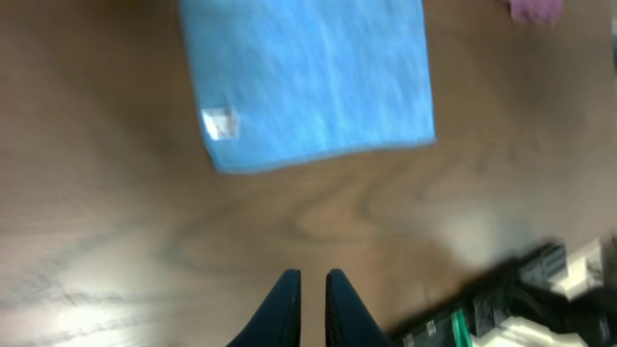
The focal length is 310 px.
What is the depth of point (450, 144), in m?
0.445
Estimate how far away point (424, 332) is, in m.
0.394
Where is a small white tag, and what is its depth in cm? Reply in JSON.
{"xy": [219, 117], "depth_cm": 28.2}
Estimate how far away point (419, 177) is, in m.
0.415
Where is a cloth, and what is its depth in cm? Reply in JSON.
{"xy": [309, 66], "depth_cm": 32.8}
